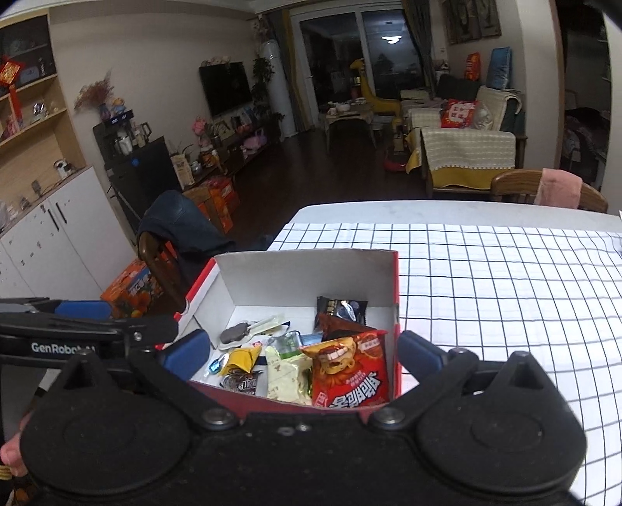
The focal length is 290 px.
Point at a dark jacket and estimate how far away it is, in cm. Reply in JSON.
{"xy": [183, 230], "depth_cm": 89.0}
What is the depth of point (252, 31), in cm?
362.3
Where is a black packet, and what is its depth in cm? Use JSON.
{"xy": [342, 308], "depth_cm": 41.2}
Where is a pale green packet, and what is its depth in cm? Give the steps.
Pixel: (286, 376)
Endpoints: (267, 375), (308, 375)
Span in pixels = 308 − 267 = 41 px
Real span ≈ 4.5 cm
Depth = focal length × real span / span in pixels = 290 × 4.5 / 41 = 31.8 cm
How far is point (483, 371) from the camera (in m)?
0.075
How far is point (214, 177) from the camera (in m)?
2.661
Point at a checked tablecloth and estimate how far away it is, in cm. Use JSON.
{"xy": [505, 280], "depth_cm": 41.6}
